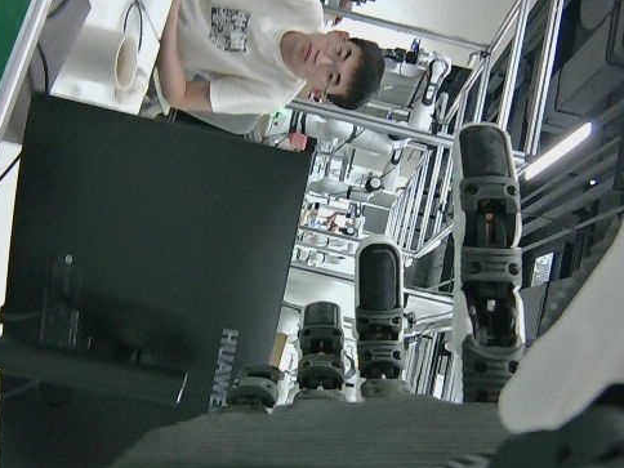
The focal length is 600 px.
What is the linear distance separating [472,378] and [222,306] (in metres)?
0.530

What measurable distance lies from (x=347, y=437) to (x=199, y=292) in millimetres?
602

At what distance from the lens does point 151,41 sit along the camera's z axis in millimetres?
1257

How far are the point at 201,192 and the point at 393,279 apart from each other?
46.5 cm

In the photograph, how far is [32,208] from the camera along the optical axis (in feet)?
2.255

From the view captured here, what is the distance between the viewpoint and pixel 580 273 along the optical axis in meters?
0.082

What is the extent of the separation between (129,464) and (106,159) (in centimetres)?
62.7

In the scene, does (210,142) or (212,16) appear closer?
(210,142)

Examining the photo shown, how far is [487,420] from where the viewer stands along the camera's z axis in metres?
0.095

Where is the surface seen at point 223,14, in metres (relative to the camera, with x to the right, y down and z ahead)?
(-0.244, -0.606, 1.684)

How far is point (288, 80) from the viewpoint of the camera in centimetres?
167.4

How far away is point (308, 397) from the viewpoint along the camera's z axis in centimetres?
18.8

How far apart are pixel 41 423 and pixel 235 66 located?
1.174 m

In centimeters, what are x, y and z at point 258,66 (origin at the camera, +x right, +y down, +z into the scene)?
(-14.7, -46.3, 167.5)

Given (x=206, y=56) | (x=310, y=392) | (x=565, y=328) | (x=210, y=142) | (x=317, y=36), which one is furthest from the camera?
(x=206, y=56)

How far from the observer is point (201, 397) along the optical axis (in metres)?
0.695

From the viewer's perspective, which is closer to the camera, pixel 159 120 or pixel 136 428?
pixel 159 120

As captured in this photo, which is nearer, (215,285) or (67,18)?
(215,285)

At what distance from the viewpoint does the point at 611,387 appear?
0.233ft

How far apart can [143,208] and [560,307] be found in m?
0.629

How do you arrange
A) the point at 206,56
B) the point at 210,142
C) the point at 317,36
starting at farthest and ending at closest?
1. the point at 206,56
2. the point at 317,36
3. the point at 210,142

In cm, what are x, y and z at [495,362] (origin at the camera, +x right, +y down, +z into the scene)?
(5.3, 3.7, 16.8)

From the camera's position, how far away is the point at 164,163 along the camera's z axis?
660mm
